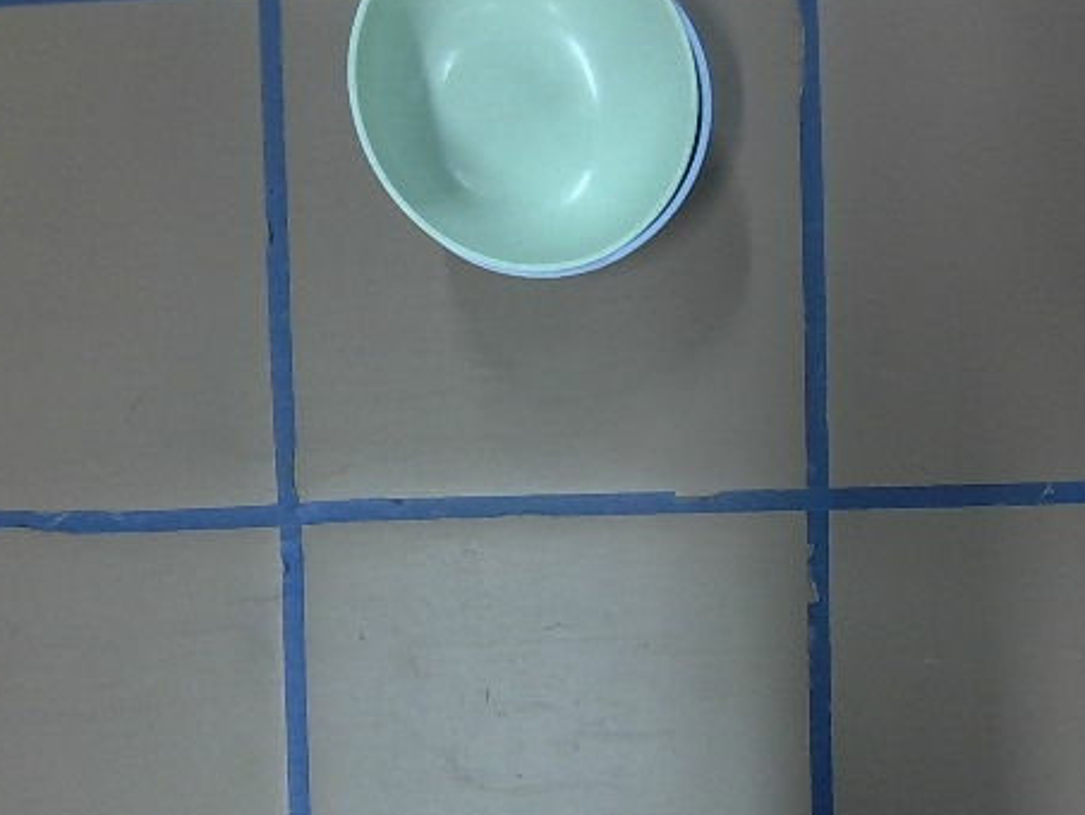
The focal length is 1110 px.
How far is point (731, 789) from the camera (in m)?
0.51
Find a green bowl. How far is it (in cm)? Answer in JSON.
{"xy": [520, 61], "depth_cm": 48.5}
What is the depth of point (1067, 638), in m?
0.50
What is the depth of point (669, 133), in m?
0.46
